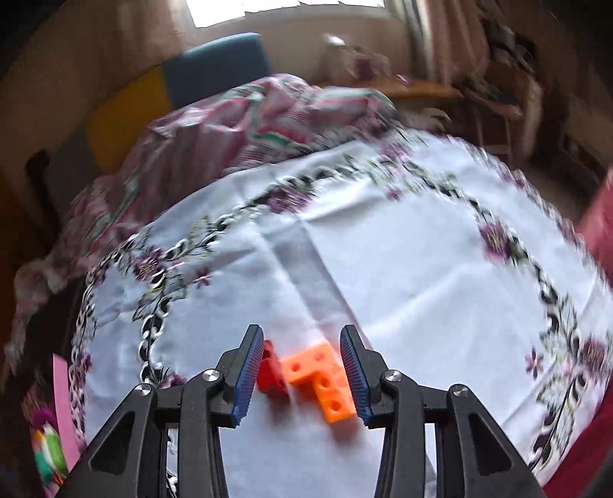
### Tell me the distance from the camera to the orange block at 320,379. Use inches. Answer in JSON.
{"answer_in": 6.2}

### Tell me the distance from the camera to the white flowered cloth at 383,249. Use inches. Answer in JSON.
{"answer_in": 9.4}

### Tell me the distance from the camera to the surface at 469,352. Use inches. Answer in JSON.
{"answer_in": 6.0}

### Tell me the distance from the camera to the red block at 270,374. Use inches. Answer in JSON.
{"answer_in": 6.1}

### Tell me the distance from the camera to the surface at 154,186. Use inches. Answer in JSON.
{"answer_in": 19.0}

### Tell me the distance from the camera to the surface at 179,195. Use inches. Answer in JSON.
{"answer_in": 18.6}

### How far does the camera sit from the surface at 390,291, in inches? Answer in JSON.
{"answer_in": 8.2}

